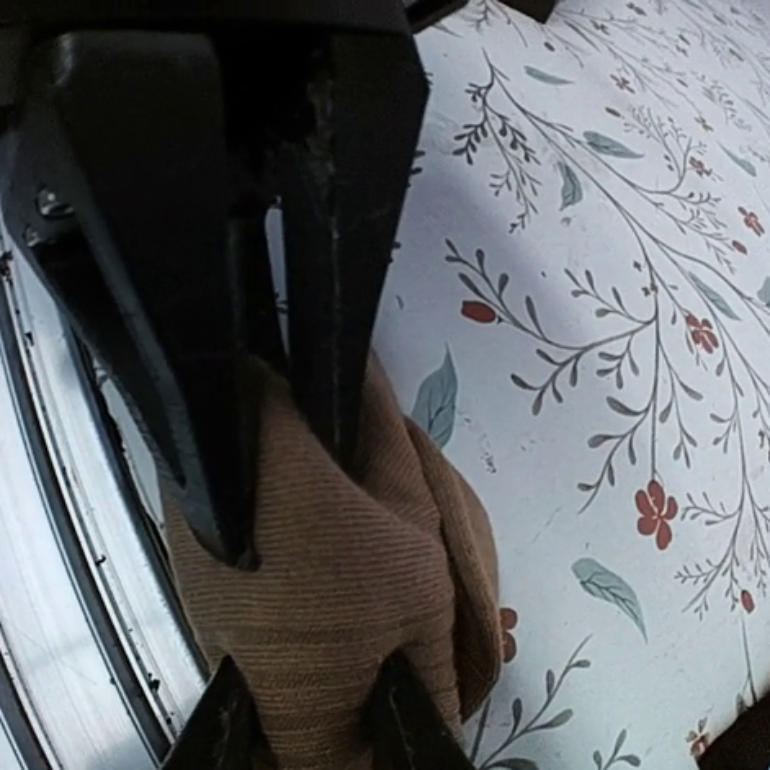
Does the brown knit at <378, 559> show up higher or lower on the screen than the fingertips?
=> higher
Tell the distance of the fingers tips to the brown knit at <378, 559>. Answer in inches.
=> about 1.2 inches
